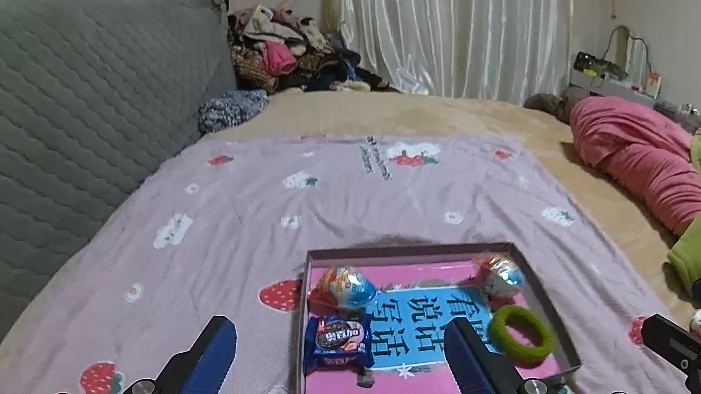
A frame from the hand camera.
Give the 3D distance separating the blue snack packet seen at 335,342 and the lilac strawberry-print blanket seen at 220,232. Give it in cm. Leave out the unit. 29.2
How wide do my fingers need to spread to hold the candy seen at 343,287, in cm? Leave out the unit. 6.5
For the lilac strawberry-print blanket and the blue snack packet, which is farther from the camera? lilac strawberry-print blanket
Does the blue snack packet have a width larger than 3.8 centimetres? yep
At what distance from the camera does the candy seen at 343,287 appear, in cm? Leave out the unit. 36.4
